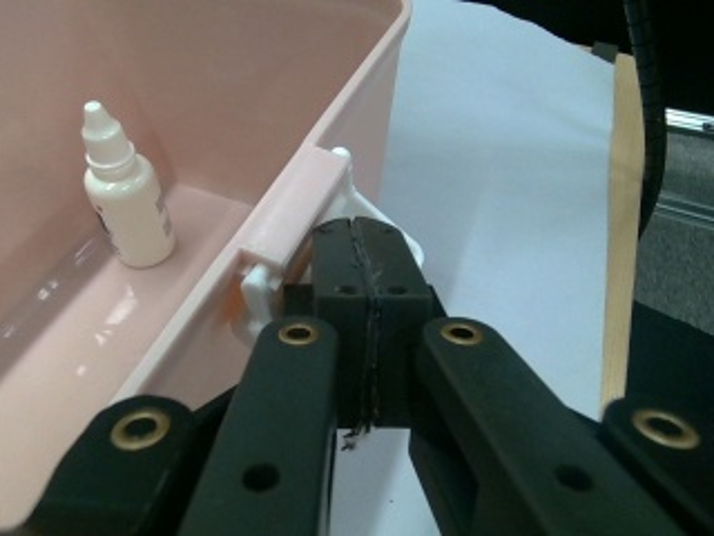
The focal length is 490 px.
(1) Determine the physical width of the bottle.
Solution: 30 mm
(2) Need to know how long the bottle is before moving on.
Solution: 79 mm
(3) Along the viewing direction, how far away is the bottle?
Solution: 210 mm
